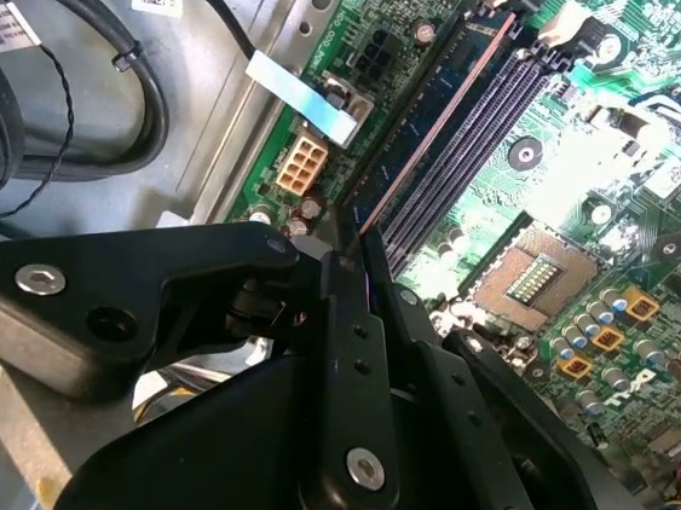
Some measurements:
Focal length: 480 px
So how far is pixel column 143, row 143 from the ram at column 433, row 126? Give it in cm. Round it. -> approximately 10 cm
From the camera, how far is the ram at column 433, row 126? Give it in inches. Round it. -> approximately 5 in
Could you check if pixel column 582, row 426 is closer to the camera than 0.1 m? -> no
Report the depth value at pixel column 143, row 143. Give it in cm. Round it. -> approximately 17 cm
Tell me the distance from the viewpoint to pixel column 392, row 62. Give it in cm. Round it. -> approximately 14 cm
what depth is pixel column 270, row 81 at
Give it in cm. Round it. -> approximately 14 cm
